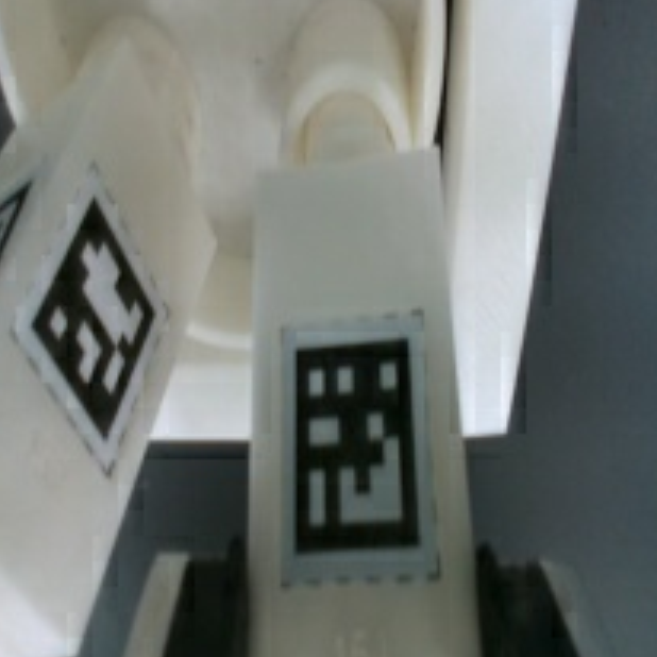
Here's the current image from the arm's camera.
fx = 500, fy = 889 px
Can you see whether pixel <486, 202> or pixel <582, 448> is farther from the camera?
pixel <582, 448>
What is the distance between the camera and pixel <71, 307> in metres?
0.10
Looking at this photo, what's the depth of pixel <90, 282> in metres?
0.10
